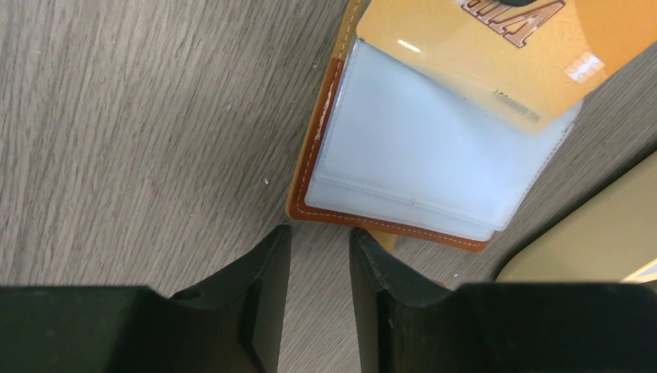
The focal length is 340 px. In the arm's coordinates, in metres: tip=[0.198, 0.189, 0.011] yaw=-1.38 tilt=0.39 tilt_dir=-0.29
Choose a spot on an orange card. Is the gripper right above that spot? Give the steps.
Orange card: pixel (465, 46)
Going straight down, the gripper lands at: (316, 226)
Gap right in the picture ~ 0.046 m
Gap up in the picture ~ 0.078 m
Picture right, in the arm's axes = (cos(yaw), sin(yaw)) = (cos(-1.38), sin(-1.38)) = (0.190, -0.982)
Picture up, in the arm's axes = (-sin(yaw), cos(yaw)) = (0.982, 0.190)
Move = gap right * picture right + gap up * picture up = 0.046 * (0.190, -0.982) + 0.078 * (0.982, 0.190) = (0.085, -0.030) m
New position = tip + move = (0.198, 0.189) + (0.085, -0.030) = (0.283, 0.159) m
Length of the move = sqrt(0.085**2 + (-0.030)**2) = 0.090 m
Lined up (within 0.02 m)? 0.090 >= 0.02, so no
